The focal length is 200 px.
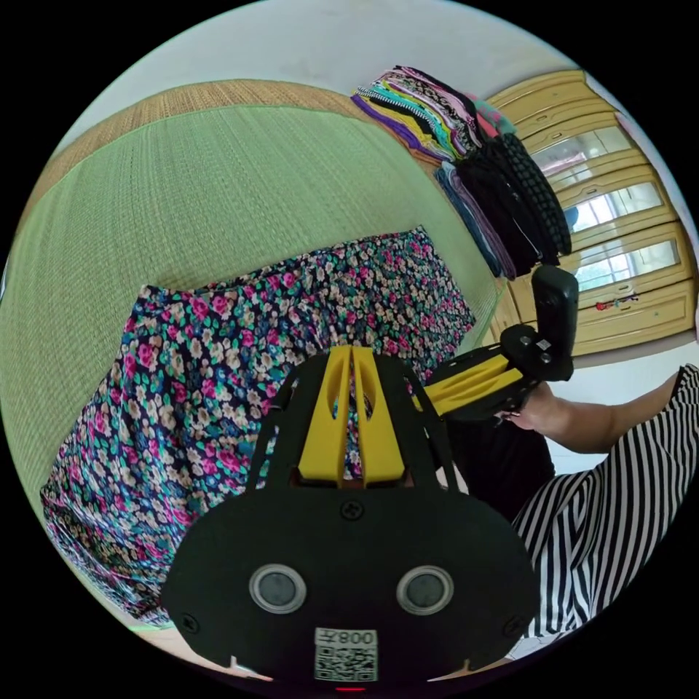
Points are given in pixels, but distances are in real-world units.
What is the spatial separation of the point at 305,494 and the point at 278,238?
0.836 feet

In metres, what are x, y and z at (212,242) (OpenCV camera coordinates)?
(-0.151, -0.123, 0.172)

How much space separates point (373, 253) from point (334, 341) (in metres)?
0.151

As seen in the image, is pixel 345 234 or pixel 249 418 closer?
pixel 249 418

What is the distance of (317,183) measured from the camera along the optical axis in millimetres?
254

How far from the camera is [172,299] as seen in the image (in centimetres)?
14.5

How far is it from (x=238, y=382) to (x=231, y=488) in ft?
0.348

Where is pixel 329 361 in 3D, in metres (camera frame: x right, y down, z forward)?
(-0.012, 0.003, 0.109)

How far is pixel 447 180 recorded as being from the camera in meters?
0.467

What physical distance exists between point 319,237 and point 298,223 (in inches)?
1.30

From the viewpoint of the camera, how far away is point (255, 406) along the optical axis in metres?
0.180

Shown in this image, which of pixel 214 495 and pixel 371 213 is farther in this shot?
pixel 371 213

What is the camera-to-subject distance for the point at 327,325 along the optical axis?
22.8 centimetres

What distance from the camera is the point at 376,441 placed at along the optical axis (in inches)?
2.83

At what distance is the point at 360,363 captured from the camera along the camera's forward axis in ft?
0.364

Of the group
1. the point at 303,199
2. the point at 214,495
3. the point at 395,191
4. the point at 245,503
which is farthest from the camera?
the point at 395,191

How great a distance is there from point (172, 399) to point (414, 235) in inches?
17.11

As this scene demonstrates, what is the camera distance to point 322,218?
0.251 metres

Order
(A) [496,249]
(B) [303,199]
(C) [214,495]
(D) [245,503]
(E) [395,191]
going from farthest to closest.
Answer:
(A) [496,249]
(E) [395,191]
(B) [303,199]
(C) [214,495]
(D) [245,503]

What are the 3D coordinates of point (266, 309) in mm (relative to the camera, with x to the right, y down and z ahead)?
(-88, -48, 196)

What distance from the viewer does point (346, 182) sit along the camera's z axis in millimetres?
286

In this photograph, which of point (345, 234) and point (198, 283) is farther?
point (345, 234)
